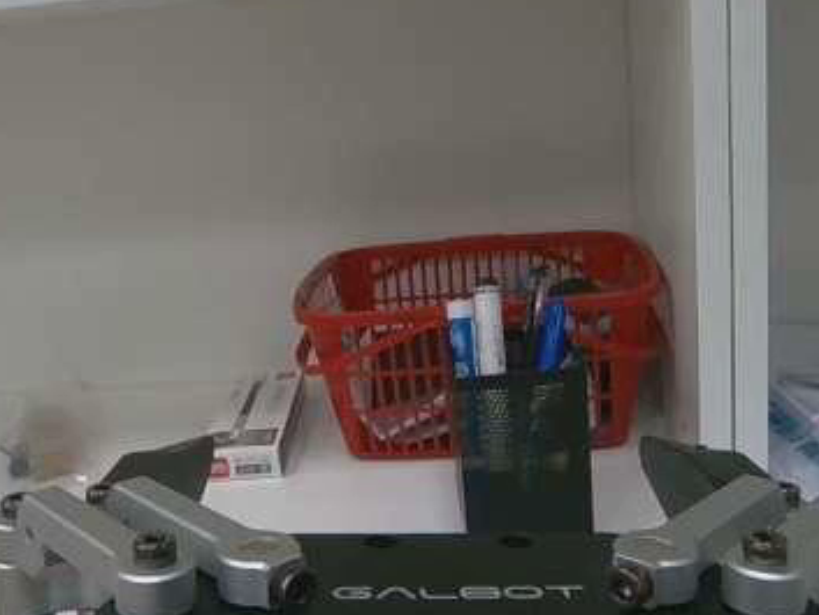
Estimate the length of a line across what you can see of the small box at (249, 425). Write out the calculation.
Actual size ≈ 6.2 cm
Endpoints: (212, 425), (295, 425)
Apparent size = 295 − 212 = 83 px
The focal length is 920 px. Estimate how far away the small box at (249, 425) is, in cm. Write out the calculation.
Depth = focal length × actual size ÷ apparent size = 920 × 6.2 ÷ 83 = 68.7 cm
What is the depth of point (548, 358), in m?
0.536
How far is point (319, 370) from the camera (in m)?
0.615
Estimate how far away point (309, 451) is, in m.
0.664
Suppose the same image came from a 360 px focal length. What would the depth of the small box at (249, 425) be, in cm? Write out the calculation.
Depth = focal length × actual size ÷ apparent size = 360 × 6.2 ÷ 83 = 26.9 cm
